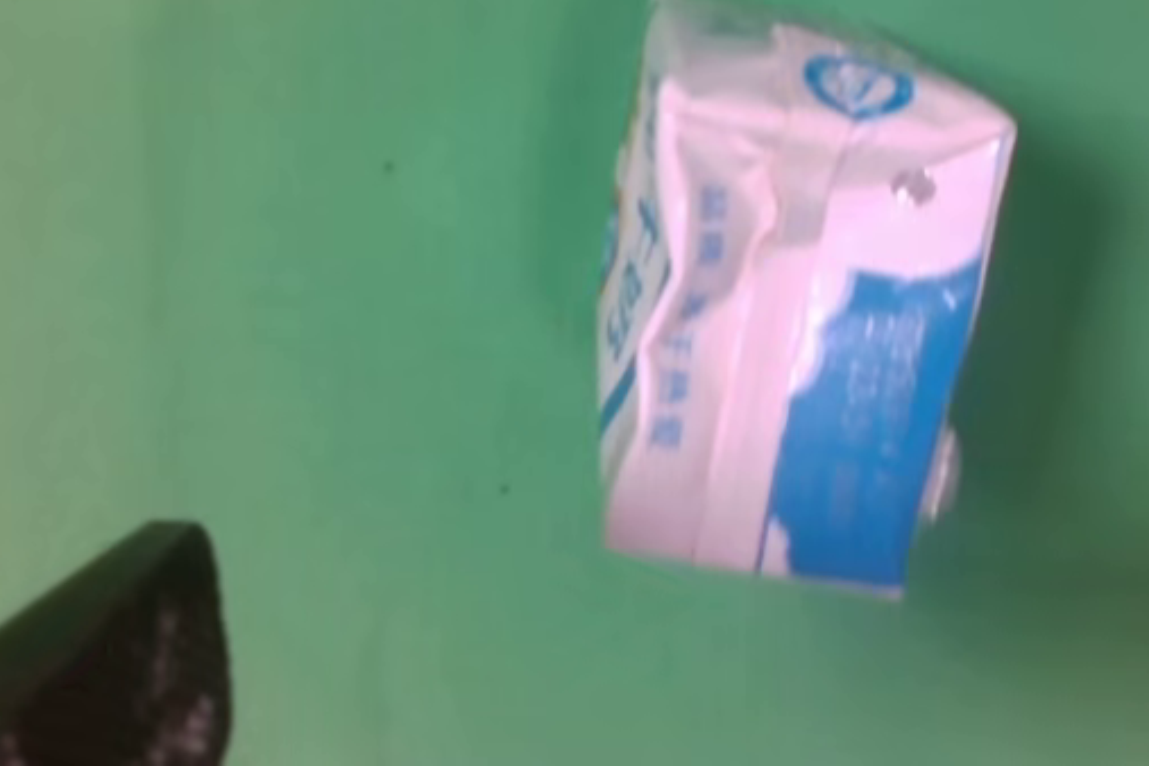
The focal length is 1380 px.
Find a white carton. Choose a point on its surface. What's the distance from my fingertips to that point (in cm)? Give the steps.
Where the fingertips would meet: pixel (724, 567), depth ~ 12.0 cm
White carton: pixel (810, 182), depth ~ 16.8 cm
Ahead = object depth - fingertip depth = 16.8 - 12.0 = 4.8 cm
Right of the fingertips ~ 1.1 cm
Down from the fingertips ~ -3.5 cm
Total distance = sqrt(ahead**2 + right**2 + down**2) = sqrt(4.8**2 + 1.1**2 + (-3.5)**2) = 6.0 cm
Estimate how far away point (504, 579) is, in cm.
29.0
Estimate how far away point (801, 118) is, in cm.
16.5
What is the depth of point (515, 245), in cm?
27.5
